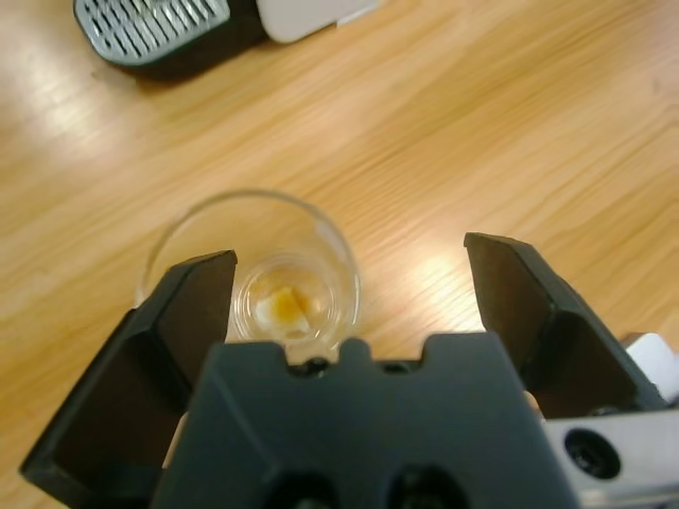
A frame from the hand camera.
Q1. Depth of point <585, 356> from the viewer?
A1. 2.8 inches

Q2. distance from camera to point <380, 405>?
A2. 1.9 inches

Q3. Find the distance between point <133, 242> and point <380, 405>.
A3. 7.6 inches

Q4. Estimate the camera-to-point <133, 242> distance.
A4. 7.3 inches

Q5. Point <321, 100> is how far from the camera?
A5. 7.9 inches

